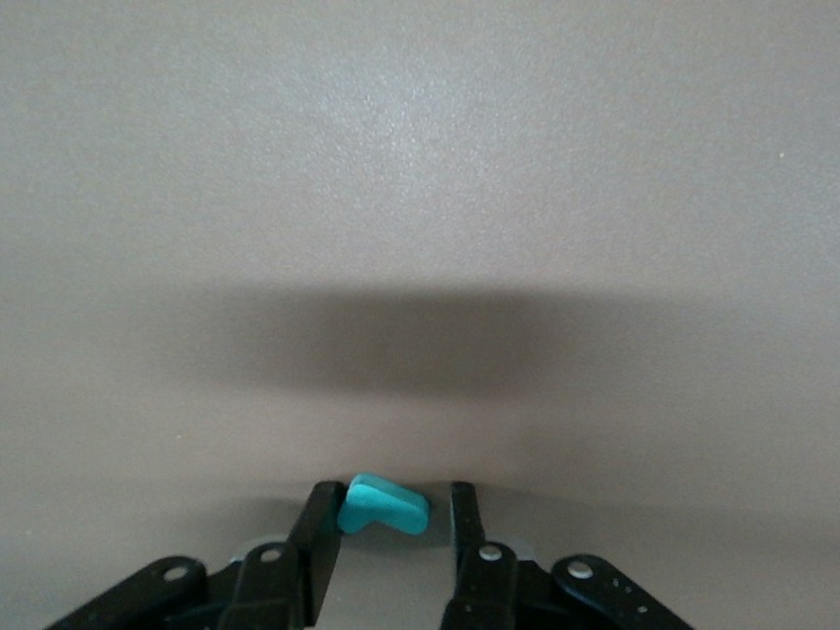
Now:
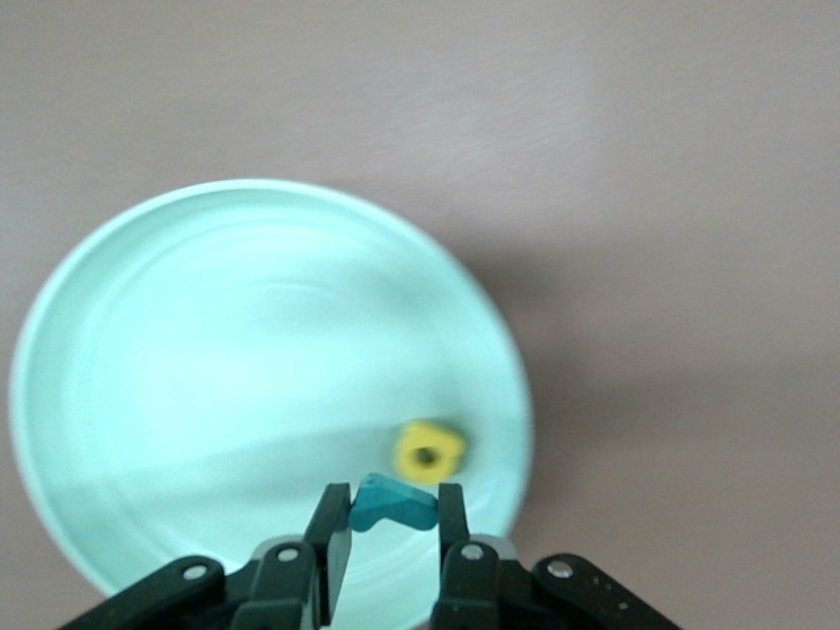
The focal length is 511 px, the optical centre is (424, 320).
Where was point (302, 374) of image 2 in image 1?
out of view
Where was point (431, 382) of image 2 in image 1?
out of view
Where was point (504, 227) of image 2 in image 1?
out of view
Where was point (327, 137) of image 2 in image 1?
out of view
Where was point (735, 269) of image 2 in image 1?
out of view
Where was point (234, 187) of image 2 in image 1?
out of view
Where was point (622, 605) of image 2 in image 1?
on the gripper
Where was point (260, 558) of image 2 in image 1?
on the gripper
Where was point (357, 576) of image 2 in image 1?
out of view
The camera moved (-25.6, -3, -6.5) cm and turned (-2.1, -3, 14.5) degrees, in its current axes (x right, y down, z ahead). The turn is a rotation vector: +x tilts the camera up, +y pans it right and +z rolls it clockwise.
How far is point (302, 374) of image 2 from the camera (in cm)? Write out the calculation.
Match in image 1: out of view, so can't triangulate
Depth ≈ 21.1 cm
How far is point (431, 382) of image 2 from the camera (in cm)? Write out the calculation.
Match in image 1: out of view, so can't triangulate
Depth ≈ 20.9 cm
